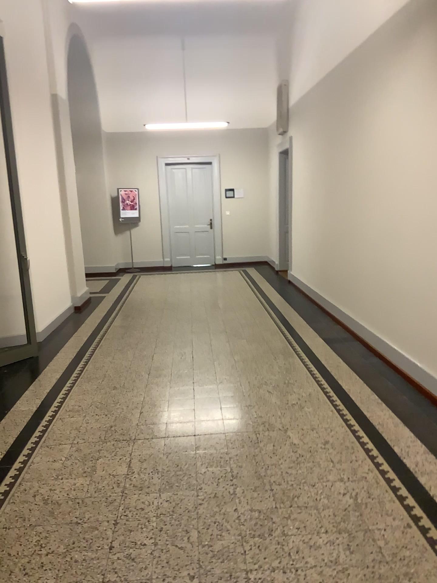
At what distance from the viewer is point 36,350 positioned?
495 cm

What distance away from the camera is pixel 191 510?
2426mm

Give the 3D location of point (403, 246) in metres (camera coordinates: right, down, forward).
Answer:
(1.55, -0.33, 4.04)

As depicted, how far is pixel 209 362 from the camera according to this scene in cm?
457

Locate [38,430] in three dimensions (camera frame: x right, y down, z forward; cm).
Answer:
(-124, 101, 335)

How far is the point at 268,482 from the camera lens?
2633 millimetres

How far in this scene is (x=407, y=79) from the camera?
12.6 feet

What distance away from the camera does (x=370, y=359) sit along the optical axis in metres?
4.40

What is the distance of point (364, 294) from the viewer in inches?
189

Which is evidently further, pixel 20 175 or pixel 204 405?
pixel 20 175

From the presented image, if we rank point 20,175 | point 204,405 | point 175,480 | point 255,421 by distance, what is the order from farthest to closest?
point 20,175
point 204,405
point 255,421
point 175,480

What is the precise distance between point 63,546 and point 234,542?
78 centimetres

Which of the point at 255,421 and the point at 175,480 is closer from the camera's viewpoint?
the point at 175,480

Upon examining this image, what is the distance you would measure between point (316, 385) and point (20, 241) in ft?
10.3

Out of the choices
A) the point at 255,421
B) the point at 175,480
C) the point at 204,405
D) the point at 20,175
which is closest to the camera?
the point at 175,480

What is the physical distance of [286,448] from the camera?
2984 mm

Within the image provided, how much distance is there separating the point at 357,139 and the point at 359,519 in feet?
12.3

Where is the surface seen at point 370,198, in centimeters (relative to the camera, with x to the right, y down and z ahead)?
(147, -83, 460)

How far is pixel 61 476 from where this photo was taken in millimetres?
2770

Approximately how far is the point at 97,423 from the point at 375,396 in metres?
2.06

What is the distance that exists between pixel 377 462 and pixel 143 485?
134cm

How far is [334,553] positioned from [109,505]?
1.13m
